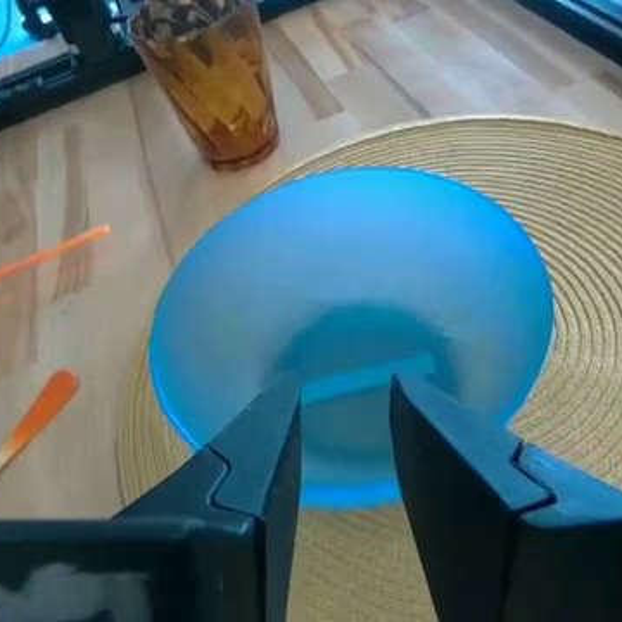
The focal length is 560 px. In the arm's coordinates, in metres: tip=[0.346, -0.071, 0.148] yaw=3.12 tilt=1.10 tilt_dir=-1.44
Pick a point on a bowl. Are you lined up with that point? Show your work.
Bowl: pixel (348, 311)
Going straight down, the gripper lands at: (440, 602)
Gap right in the image ≈ -0.028 m
Gap up in the image ≈ 0.151 m
Image right, in the arm's axes = (cos(yaw), sin(yaw)) = (cos(3.12), sin(3.12)) = (-1.000, 0.022)
Image up, in the arm's axes = (-sin(yaw), cos(yaw)) = (-0.022, -1.000)
Move = gap right × image right + gap up × image up = -0.028 × (-1.000, 0.022) + 0.151 × (-0.022, -1.000) = (0.025, -0.152) m
Target = tip + move = (0.346, -0.071) + (0.025, -0.152) = (0.371, -0.223) m
Length of the move = √(0.025² + (-0.152)²) = 0.154 m
Lined up (within 0.02 m)? 0.154 ≥ 0.02, so no
